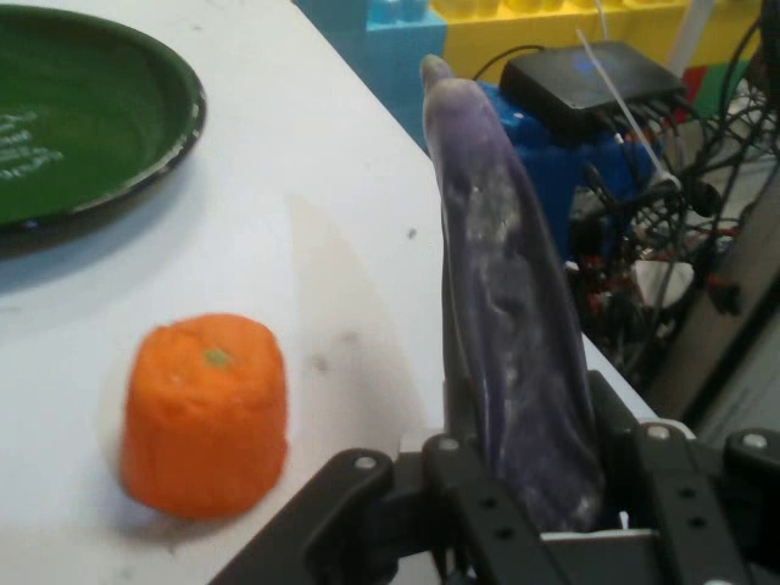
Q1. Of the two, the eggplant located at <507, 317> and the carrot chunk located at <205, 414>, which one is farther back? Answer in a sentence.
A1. Comparing the eggplant located at <507, 317> with the carrot chunk located at <205, 414>, the object at greater depth is the carrot chunk.

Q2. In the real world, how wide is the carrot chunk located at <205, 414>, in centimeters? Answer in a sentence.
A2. The true width of the carrot chunk located at <205, 414> is 5.4 centimeters.

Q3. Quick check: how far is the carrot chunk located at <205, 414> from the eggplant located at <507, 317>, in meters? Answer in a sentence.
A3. Between the carrot chunk located at <205, 414> and the eggplant located at <507, 317>, the distance is 0.108 meters.

